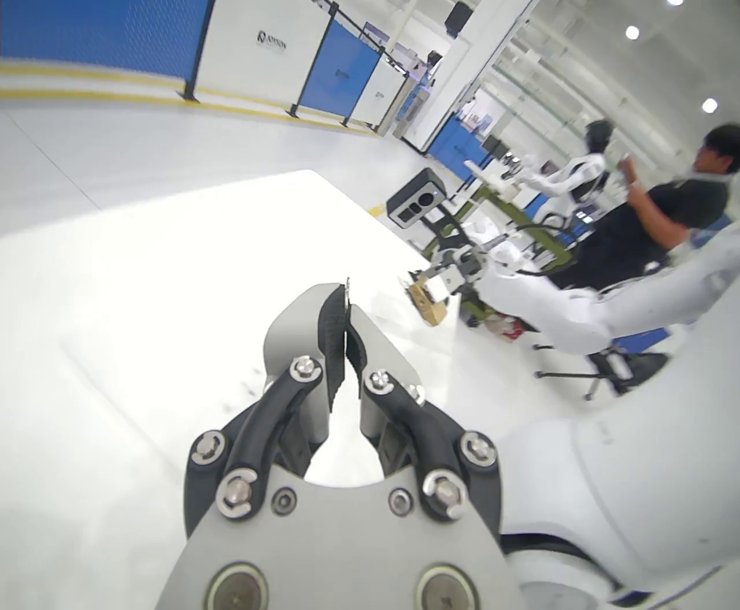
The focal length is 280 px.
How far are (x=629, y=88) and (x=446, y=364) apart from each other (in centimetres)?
583.9

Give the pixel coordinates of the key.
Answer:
(348, 286)

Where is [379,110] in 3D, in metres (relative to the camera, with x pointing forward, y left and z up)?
(4.596, -0.507, 3.365)

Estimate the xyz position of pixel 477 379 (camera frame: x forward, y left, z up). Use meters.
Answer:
(1.770, -0.825, -0.464)

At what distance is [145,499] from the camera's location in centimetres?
21.0

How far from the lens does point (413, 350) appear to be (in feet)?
1.74

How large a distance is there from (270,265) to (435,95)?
5.59 m

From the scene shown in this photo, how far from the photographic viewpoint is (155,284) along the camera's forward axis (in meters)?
0.34

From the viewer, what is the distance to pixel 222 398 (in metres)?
0.29

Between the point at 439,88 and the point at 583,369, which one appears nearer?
the point at 583,369

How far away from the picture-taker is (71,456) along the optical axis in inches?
7.90

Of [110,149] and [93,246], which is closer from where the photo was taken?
[93,246]

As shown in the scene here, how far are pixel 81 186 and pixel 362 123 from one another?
465.2cm

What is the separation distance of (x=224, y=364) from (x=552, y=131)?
606.8cm

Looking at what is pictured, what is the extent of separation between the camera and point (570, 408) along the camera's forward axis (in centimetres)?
225.2

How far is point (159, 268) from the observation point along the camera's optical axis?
1.166 feet

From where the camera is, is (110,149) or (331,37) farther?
(331,37)

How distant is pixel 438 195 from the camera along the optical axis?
0.31 m
